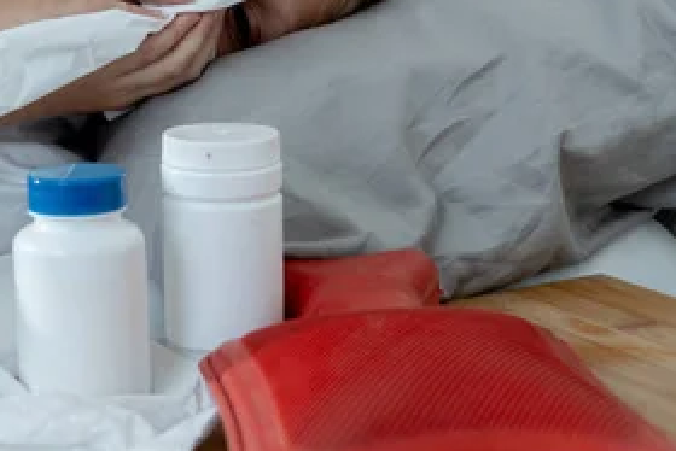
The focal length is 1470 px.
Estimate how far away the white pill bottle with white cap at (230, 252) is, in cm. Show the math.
Endpoints: (212, 122), (215, 348)
Physical size ≈ 12.1 cm
Size in pixels = √((215 − 212)² + (348 − 122)²) = 226 px
Distance = focal length × physical size / size in pixels = 1470 × 12.1 / 226 = 78.7 cm
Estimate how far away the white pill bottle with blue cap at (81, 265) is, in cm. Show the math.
Endpoints: (74, 163), (87, 396)
Physical size ≈ 11.5 cm
Size in pixels = √((87 − 74)² + (396 − 163)²) = 233 px
Distance = focal length × physical size / size in pixels = 1470 × 11.5 / 233 = 72.6 cm
